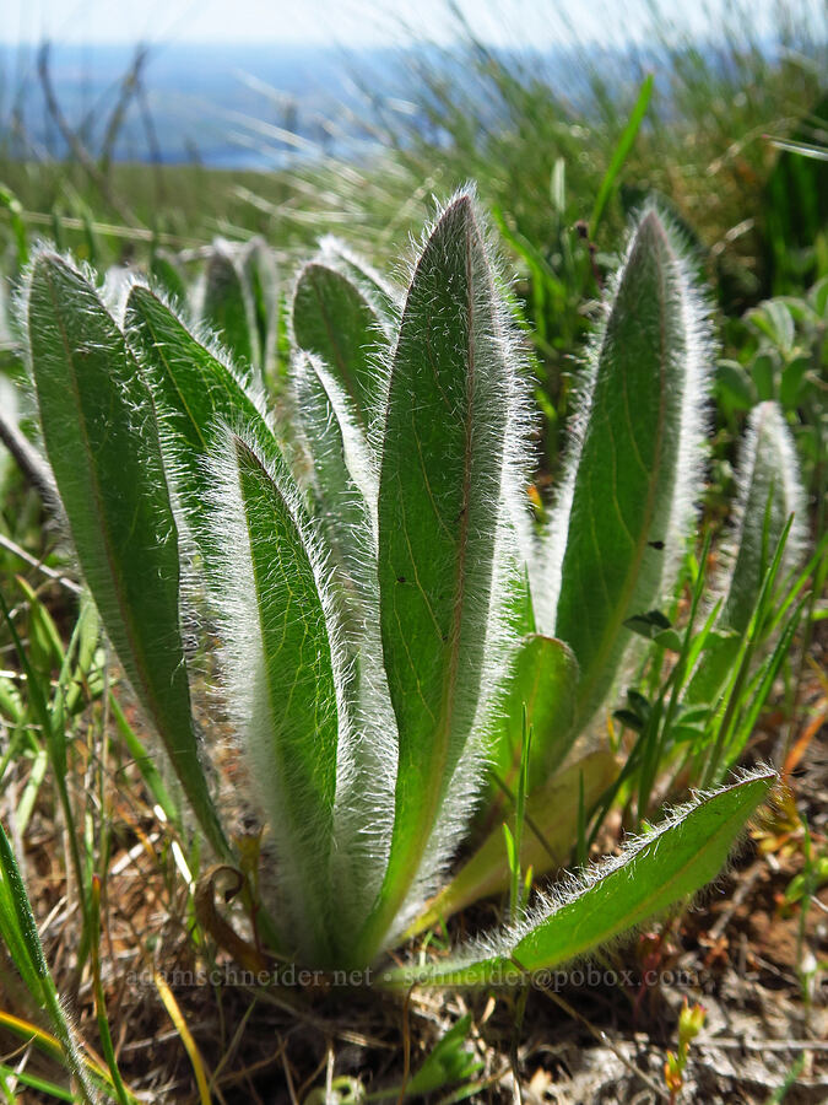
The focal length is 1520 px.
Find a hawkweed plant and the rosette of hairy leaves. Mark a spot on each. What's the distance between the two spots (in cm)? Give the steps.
Hawkweed plant: at (391, 577), depth ≈ 23.3 cm
Rosette of hairy leaves: at (443, 537), depth ≈ 23.0 cm
Gap across the image ≈ 1.0 cm
Depth gap = 23.3 - 23.0 = 0.3 cm
Distance = √(gap across the image² + depth gap²) = √(1.0² + 0.3²) = 1.0 cm
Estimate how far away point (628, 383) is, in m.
0.273
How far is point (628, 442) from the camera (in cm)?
27.4
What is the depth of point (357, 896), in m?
0.265
